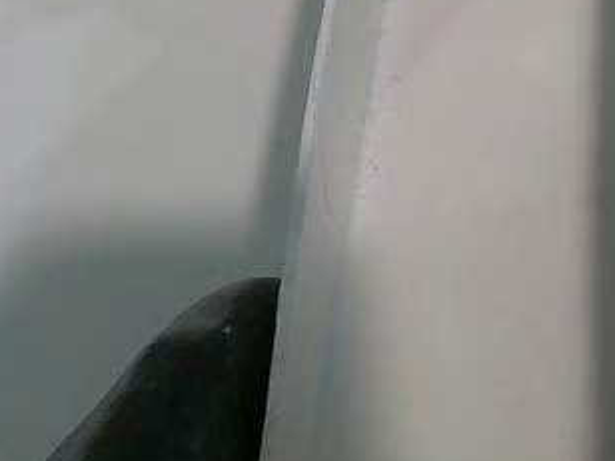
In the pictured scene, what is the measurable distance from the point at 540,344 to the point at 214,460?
0.05 m

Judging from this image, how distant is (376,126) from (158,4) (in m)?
0.06

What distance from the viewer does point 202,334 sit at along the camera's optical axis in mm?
79

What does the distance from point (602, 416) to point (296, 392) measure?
0.04 metres

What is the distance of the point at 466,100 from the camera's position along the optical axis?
0.13 m

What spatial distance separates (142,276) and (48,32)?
6.4cm

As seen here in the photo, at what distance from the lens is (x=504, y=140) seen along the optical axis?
12.5 cm

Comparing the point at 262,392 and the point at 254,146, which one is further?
the point at 254,146

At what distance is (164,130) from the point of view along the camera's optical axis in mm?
148

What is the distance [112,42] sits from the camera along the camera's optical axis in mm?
163

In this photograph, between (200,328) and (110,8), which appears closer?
(200,328)

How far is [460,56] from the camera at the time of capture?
5.33 inches

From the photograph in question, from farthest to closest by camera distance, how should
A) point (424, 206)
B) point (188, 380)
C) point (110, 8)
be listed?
1. point (110, 8)
2. point (424, 206)
3. point (188, 380)

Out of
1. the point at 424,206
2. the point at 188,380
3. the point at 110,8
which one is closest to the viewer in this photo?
the point at 188,380

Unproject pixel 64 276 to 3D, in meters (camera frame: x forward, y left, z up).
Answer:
(0.133, 0.037, -0.007)

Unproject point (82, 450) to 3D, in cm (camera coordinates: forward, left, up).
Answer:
(7.0, 1.8, -1.8)

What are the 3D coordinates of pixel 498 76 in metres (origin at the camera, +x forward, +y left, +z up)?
(0.131, -0.032, 0.026)

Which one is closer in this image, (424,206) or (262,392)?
(262,392)

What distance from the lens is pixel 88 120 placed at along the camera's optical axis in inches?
6.01

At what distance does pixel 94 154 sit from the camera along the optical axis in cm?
14.8

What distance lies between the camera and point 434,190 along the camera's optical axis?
12.3cm

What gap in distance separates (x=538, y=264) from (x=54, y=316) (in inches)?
2.85
